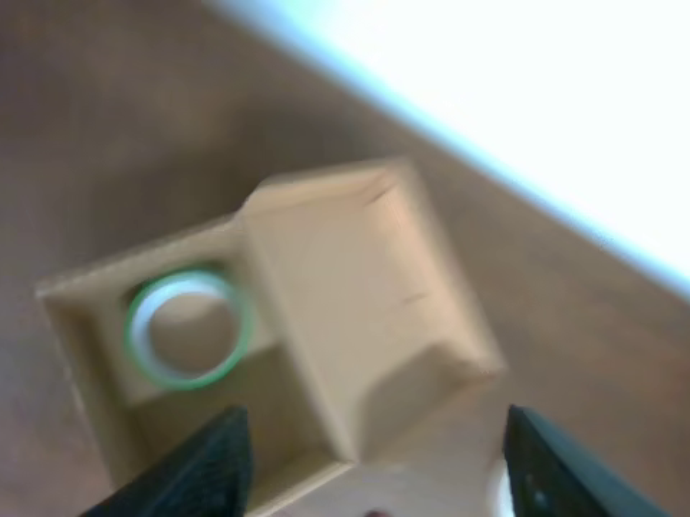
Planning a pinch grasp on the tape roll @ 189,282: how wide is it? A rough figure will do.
About 10 centimetres.
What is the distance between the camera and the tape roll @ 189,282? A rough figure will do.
That's 40 centimetres.
